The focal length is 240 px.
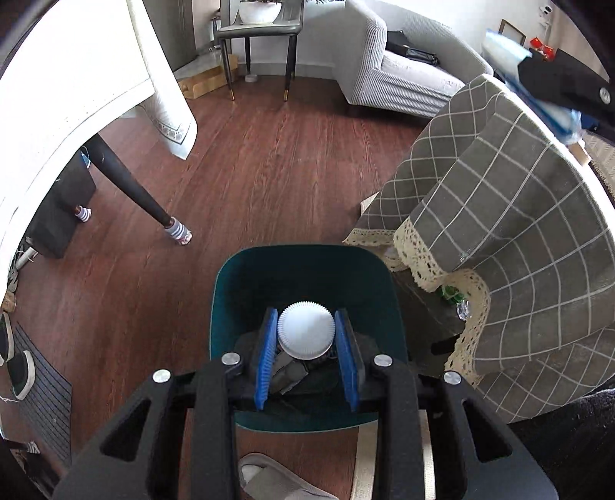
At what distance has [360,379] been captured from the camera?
0.07 metres

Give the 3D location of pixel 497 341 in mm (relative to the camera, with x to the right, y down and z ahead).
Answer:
(185, 83, 160)

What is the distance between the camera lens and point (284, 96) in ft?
3.39

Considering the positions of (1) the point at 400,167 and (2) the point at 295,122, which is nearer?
(1) the point at 400,167

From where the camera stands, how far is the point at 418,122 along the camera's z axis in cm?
106.2

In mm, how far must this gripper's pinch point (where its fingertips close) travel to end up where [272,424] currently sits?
185

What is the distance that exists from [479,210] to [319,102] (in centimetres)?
118.1

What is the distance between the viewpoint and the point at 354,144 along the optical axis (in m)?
0.88

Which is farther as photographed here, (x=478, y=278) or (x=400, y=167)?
(x=400, y=167)

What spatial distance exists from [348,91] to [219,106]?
26.14 inches

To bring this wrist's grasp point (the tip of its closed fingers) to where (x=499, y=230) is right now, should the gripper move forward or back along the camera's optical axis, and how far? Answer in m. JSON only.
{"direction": "forward", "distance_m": 0.021}

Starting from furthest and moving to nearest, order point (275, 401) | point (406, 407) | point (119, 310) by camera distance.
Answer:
1. point (119, 310)
2. point (275, 401)
3. point (406, 407)

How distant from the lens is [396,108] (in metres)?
0.88

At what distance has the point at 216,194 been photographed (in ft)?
2.31

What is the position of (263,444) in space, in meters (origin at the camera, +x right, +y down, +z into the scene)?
(-0.092, 0.418, 0.390)

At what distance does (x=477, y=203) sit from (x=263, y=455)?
22.79 inches

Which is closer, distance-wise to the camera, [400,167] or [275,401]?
[400,167]

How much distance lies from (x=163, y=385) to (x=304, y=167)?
0.81 metres

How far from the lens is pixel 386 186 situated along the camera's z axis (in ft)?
1.34

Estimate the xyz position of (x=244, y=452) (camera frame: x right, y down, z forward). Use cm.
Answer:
(-13.6, 44.0, 37.4)

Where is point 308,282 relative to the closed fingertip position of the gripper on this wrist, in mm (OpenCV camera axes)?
(6, 12, 269)

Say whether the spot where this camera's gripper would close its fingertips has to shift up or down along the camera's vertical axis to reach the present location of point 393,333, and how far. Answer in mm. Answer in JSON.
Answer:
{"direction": "down", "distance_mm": 65}

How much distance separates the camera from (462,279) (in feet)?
0.76

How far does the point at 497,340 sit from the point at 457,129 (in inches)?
10.65

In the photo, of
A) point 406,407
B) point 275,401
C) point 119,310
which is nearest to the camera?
point 406,407

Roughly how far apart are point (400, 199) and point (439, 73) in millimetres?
916

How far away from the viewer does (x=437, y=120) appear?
26.7 centimetres
